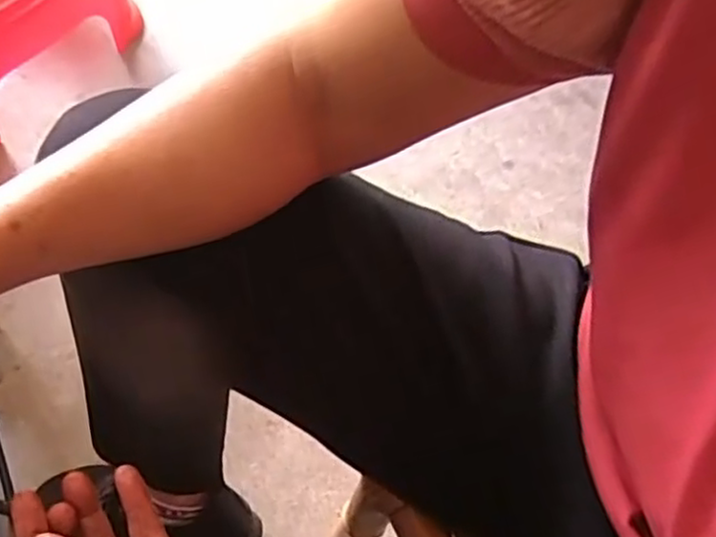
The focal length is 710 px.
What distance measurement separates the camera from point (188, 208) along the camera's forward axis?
352 millimetres

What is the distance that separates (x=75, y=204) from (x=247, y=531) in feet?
1.615

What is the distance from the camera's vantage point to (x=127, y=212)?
0.338 m

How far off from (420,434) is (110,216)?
0.251 metres

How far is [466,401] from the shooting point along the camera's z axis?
0.466 metres

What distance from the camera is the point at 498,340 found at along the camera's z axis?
456 mm

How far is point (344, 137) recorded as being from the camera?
0.366 metres

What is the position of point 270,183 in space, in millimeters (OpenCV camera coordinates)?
(-48, -41, 369)

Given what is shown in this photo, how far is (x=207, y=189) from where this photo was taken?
1.157ft

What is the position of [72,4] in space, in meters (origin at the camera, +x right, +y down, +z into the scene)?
(-0.396, -0.355, 0.983)

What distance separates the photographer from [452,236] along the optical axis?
47.1 centimetres

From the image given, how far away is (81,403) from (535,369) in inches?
21.81

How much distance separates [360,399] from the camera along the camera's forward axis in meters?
0.473

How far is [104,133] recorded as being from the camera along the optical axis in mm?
351

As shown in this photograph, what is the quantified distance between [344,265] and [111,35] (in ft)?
2.633

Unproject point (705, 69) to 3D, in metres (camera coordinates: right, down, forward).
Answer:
(0.100, -0.056, 0.253)
